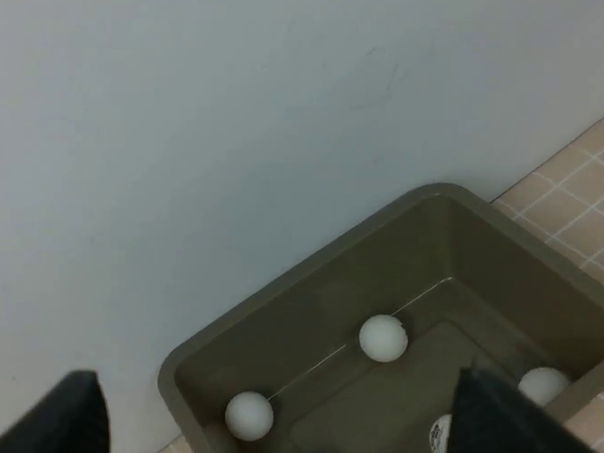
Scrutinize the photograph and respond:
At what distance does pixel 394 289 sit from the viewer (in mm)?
715

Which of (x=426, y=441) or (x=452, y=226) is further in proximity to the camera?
(x=452, y=226)

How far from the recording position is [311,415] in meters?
0.68

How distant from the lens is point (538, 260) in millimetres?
620

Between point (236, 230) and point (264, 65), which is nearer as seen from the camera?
point (264, 65)

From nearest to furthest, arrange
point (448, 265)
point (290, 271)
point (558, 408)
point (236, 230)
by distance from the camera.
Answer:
point (558, 408) → point (236, 230) → point (290, 271) → point (448, 265)

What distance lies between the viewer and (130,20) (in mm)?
477

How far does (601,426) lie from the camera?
2.021 feet

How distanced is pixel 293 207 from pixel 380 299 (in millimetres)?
130

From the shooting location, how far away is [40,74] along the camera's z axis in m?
0.46

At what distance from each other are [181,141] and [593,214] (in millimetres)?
402

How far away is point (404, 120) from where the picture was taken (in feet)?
2.17

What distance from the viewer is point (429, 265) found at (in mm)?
723

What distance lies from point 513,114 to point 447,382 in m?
0.25

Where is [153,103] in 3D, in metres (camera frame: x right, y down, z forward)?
(-0.095, -0.079, 0.517)

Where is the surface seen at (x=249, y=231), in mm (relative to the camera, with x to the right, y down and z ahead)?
(-40, 4, 627)

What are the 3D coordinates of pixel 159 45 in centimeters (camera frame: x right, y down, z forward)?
(-8.8, -11.1, 49.7)

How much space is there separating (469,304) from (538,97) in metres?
0.20

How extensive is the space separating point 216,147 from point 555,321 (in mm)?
291

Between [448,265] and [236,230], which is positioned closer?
[236,230]

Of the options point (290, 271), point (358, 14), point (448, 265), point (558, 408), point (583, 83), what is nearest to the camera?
point (558, 408)

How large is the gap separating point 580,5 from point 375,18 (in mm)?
232

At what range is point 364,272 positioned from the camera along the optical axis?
0.69 meters
